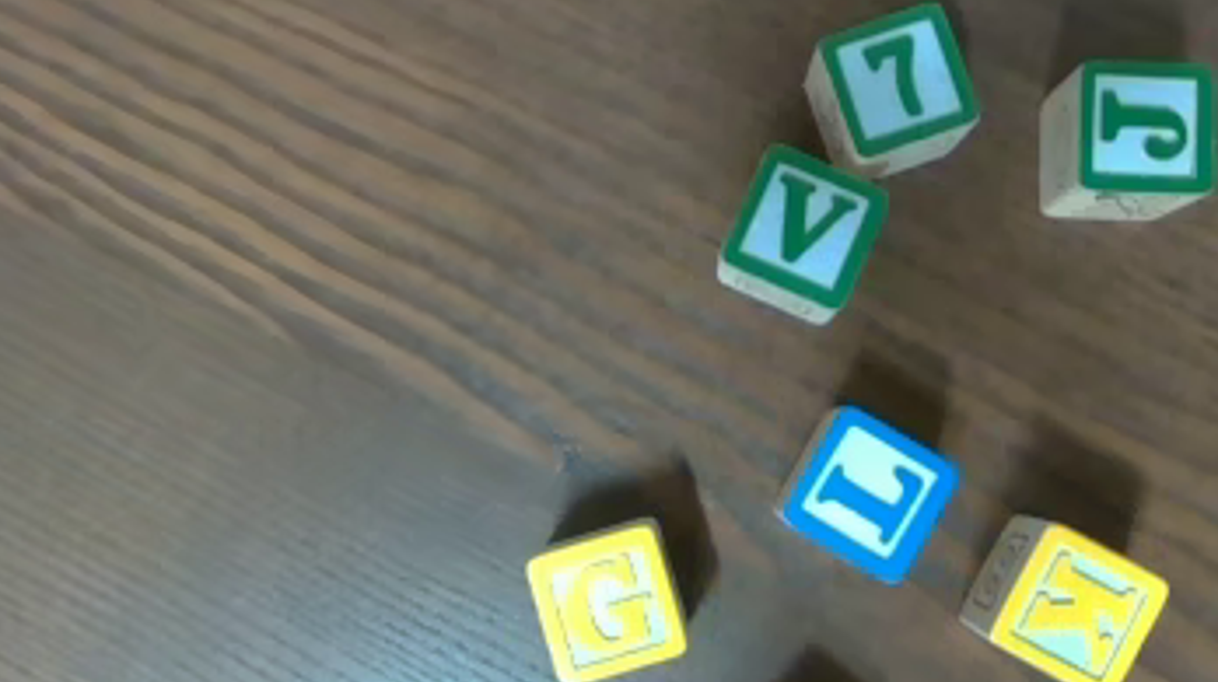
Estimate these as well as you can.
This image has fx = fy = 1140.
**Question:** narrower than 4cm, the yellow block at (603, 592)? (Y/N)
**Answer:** Y

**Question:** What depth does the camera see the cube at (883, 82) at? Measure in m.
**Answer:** The depth is 0.258m.

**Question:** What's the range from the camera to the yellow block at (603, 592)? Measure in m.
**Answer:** Close to 0.255m.

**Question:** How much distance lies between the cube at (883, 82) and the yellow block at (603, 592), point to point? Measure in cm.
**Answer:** Close to 13.2cm.

